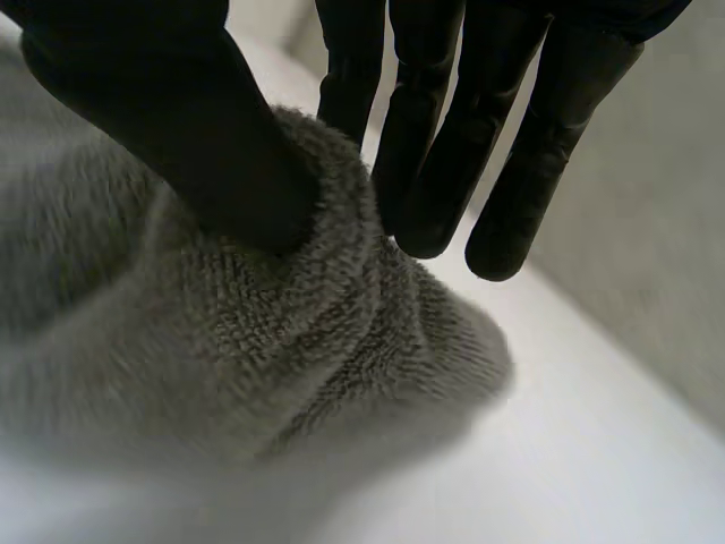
Pixel (501, 441) closer than pixel (711, 107)? -> yep
Pixel (634, 439) — depth? -> 413mm
Pixel (493, 511) and pixel (605, 248): which is further from the camera? -> pixel (605, 248)
